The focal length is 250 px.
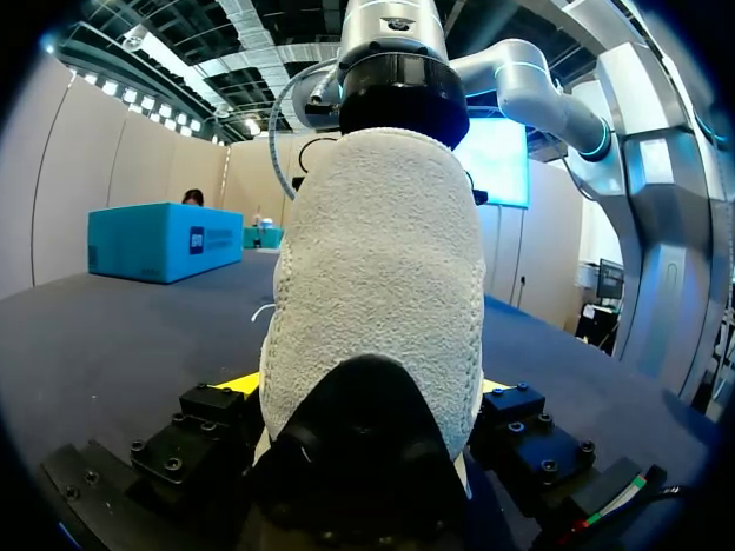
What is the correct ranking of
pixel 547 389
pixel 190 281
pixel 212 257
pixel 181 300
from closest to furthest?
pixel 547 389, pixel 181 300, pixel 190 281, pixel 212 257

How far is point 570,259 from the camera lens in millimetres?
2076

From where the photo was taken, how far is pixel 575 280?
2101mm

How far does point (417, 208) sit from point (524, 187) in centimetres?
166.9

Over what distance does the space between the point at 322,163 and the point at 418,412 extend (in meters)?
0.071

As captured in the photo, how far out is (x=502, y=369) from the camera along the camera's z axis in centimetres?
19.1

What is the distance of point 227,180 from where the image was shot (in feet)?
7.657

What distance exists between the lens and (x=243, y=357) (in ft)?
0.567

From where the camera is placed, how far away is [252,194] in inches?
91.75

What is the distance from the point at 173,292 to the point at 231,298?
4.03 inches

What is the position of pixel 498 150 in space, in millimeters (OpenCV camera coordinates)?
(884, -845, 1354)

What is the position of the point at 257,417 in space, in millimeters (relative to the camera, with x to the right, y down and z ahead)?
(-40, 51, 73)

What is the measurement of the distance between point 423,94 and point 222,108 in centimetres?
645.7

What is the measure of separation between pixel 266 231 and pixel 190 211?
1.454 metres

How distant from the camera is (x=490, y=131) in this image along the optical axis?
4.464ft

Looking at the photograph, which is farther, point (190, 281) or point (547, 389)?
point (190, 281)

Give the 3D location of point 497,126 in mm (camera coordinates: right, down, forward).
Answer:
(901, -1031, 1324)

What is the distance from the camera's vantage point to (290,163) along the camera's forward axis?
2253 millimetres

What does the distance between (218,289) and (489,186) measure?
5.357 feet

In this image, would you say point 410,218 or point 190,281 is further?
point 190,281

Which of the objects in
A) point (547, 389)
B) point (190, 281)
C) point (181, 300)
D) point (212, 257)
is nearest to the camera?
point (547, 389)

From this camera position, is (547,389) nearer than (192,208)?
Yes

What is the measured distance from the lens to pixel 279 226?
2.352m
